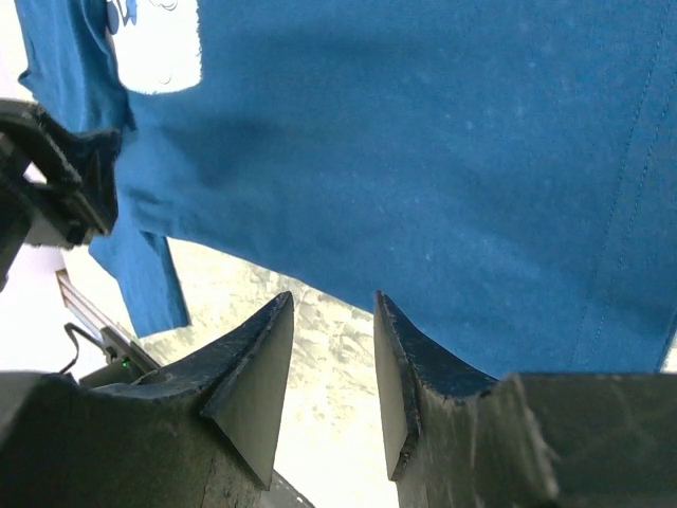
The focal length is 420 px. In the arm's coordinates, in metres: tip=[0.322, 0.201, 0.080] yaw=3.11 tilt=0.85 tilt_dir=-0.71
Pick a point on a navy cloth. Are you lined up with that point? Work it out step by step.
Navy cloth: pixel (459, 158)
Spot straight below the gripper: (429, 252)
Offset right in the image ≈ 0.012 m
Offset up in the image ≈ 0.045 m
Image right, in the arm's axes = (cos(yaw), sin(yaw)) = (cos(3.11), sin(3.11)) = (-1.000, 0.032)
Image up, in the arm's axes = (-sin(yaw), cos(yaw)) = (-0.032, -1.000)
Move = offset right · image right + offset up · image up = 0.012 · (-1.000, 0.032) + 0.045 · (-0.032, -1.000) = (-0.013, -0.045) m
Goal = tip + move = (0.322, 0.201) + (-0.013, -0.045) = (0.309, 0.156) m
Length of the move = √((-0.013)² + (-0.045)²) = 0.047 m
Lined up (within 0.02 m)? 0.047 ≥ 0.02, so no
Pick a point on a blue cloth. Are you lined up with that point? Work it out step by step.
Blue cloth: pixel (71, 74)
Spot straight below the gripper: (429, 252)
Offset right in the image ≈ -0.402 m
Offset up in the image ≈ 0.085 m
Image right, in the arm's axes = (cos(yaw), sin(yaw)) = (cos(3.11), sin(3.11)) = (-1.000, 0.032)
Image up, in the arm's axes = (-sin(yaw), cos(yaw)) = (-0.032, -1.000)
Move = offset right · image right + offset up · image up = -0.402 · (-1.000, 0.032) + 0.085 · (-0.032, -1.000) = (0.399, -0.098) m
Goal = tip + move = (0.322, 0.201) + (0.399, -0.098) = (0.721, 0.103) m
Length of the move = √(0.399² + (-0.098)²) = 0.411 m
Lined up (within 0.02 m)? 0.411 ≥ 0.02, so no
